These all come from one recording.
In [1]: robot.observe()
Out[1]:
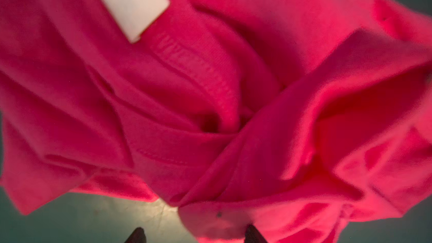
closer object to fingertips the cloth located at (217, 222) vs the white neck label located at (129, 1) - The cloth.
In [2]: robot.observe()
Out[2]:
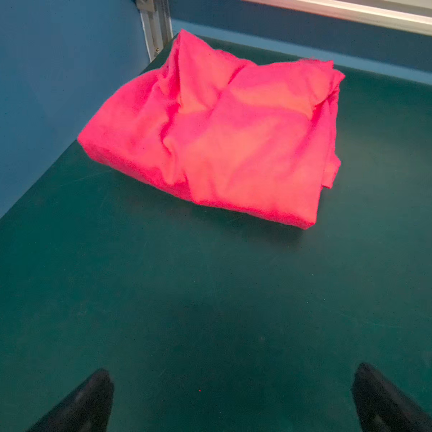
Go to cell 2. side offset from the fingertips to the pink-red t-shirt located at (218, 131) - 0.9 cm to the left.
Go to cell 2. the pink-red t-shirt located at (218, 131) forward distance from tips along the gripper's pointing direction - 15.3 cm.
